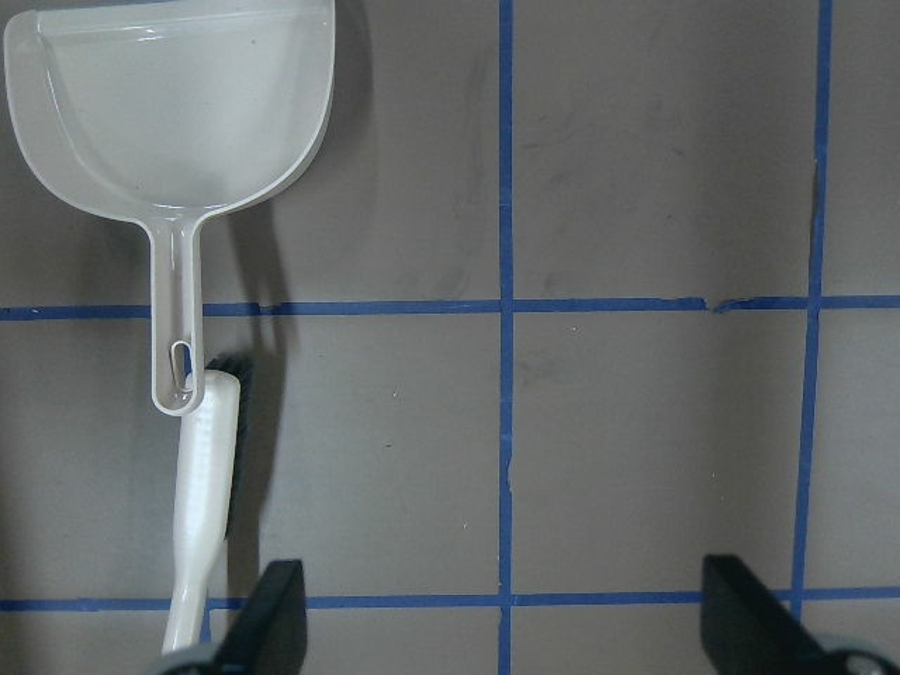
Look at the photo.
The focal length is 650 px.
What's the depth to the dustpan?
478 millimetres

To aim straight at the dustpan, how far up or down in the gripper's frame should the gripper travel?
188 millimetres up

The dustpan is on the left or the right of the end effector?
left

